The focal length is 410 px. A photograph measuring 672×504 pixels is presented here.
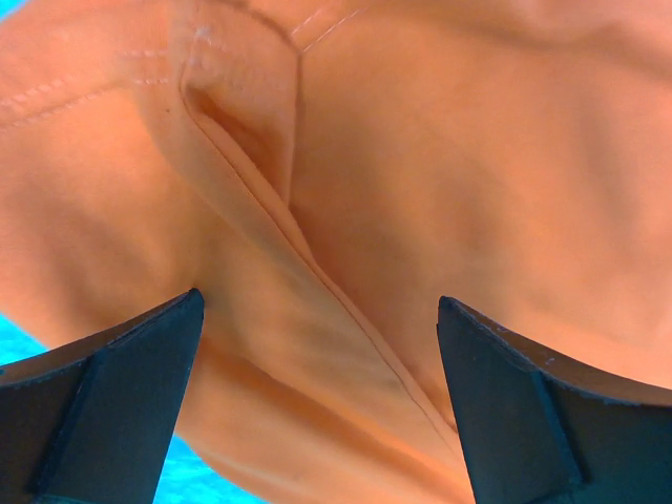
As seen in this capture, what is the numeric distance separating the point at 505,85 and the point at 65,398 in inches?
5.46

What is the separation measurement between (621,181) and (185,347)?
0.158 meters

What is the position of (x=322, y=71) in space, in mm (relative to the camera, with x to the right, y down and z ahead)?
(-3, -54, 121)

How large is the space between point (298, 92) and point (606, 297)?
5.67 inches

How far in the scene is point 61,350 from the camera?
9.2 centimetres

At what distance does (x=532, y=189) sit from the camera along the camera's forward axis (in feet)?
0.468

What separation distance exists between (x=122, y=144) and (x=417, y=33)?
0.092m

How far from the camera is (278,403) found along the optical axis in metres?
0.164

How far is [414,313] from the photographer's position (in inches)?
6.17

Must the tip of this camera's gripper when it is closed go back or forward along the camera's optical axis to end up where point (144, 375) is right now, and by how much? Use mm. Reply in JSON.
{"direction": "back", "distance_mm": 44}

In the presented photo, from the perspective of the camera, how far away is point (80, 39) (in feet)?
0.349

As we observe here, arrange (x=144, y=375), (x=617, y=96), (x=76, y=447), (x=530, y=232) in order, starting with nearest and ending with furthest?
1. (x=76, y=447)
2. (x=144, y=375)
3. (x=617, y=96)
4. (x=530, y=232)

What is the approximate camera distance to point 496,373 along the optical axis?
95 millimetres

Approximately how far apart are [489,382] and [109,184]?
0.401 ft

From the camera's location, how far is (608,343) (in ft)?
0.579

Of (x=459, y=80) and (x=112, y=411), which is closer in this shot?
(x=112, y=411)

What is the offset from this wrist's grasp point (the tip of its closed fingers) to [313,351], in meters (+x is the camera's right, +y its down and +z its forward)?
(-0.002, 0.018, 0.003)

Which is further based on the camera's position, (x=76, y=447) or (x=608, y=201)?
(x=608, y=201)

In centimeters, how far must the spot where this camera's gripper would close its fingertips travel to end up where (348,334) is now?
1.6

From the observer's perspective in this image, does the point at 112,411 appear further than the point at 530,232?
No

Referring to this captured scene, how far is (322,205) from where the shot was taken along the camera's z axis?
13.8 centimetres

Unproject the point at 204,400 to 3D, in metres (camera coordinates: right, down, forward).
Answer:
(-0.050, 0.056, 0.156)

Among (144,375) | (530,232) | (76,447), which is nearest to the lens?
(76,447)

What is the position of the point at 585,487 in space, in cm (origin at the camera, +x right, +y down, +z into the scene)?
(4.0, 3.7, 6.5)

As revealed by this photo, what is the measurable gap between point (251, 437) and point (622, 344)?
0.163 metres

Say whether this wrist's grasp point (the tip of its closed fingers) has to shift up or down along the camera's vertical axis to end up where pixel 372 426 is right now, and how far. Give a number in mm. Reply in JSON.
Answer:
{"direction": "down", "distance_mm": 56}

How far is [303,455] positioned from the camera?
6.81 inches
